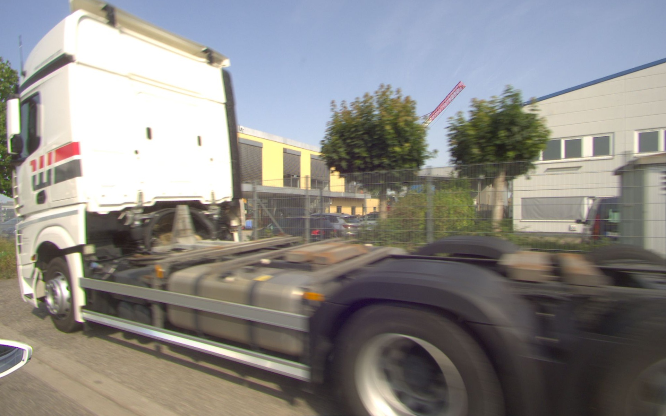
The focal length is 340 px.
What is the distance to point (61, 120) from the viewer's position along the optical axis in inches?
153

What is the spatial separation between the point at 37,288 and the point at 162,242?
68.1 inches

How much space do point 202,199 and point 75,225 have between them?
1.68m

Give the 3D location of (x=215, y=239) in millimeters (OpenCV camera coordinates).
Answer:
(-1828, 370, 5260)

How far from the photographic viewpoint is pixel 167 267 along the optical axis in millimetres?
3294

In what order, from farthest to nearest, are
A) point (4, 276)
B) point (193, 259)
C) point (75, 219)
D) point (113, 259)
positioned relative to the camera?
point (4, 276), point (113, 259), point (75, 219), point (193, 259)

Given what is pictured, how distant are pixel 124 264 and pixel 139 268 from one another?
678mm

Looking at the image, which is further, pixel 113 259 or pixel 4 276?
pixel 4 276

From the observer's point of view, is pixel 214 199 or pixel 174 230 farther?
pixel 214 199

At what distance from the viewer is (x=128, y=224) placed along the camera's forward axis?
4351 mm

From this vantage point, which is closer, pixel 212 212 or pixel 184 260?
pixel 184 260

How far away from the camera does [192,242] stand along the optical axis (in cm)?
484

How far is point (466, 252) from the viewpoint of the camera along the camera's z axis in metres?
3.37

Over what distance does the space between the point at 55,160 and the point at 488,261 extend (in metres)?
4.93

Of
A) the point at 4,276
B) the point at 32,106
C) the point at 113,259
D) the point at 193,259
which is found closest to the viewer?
the point at 193,259

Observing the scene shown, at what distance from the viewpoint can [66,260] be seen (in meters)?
4.17

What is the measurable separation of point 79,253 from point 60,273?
74cm

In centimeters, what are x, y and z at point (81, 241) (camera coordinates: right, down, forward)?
(-282, 29, 382)

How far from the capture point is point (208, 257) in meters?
3.70

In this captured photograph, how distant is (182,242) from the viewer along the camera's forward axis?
4.72 metres

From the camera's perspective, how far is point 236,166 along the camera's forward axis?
18.7 feet

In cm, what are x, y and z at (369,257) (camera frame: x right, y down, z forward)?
(38, 44, 361)

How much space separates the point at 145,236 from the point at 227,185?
5.04ft
